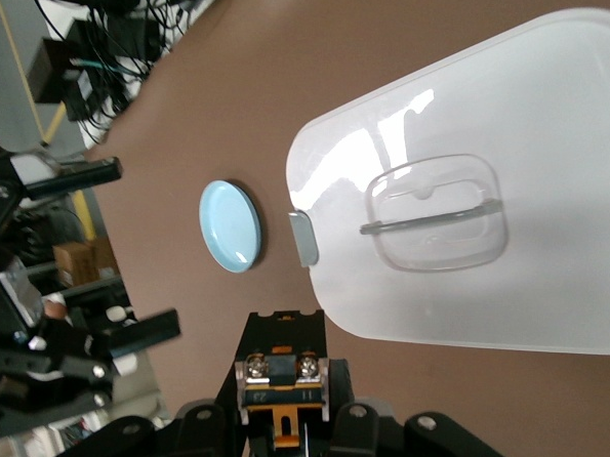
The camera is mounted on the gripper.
Of the spot at pixel (607, 122) and the spot at pixel (211, 201), the shallower in depth is the spot at pixel (607, 122).
The image puts the spot at pixel (127, 238) at a depth of 1190 mm.
The Euclidean distance from the spot at pixel (149, 153) to the spot at pixel (201, 427) measures 973 mm.
Along the camera's viewing axis, the spot at pixel (137, 301) is 1247 mm out.
